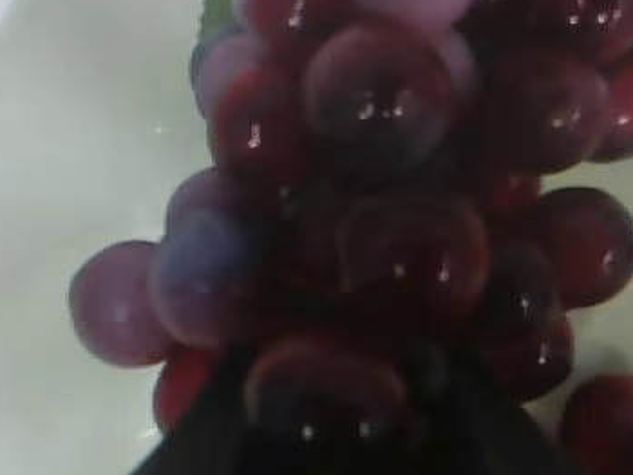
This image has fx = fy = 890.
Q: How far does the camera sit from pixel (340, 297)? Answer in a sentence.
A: It's roughly 10.4 cm from the lens.
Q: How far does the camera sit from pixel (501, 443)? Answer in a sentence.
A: It's roughly 9.2 cm from the lens.
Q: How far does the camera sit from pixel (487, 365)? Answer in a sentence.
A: It's roughly 11.5 cm from the lens.
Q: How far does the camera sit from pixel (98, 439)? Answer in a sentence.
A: It's roughly 21.1 cm from the lens.
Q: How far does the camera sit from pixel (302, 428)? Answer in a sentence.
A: It's roughly 9.4 cm from the lens.
